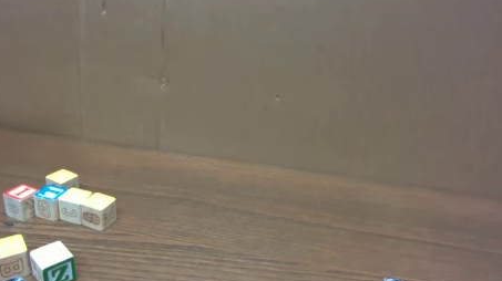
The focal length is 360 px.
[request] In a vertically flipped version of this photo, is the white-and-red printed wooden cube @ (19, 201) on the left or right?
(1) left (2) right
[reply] (1)
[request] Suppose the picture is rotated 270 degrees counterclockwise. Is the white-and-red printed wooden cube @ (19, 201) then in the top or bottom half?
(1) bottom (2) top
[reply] (2)
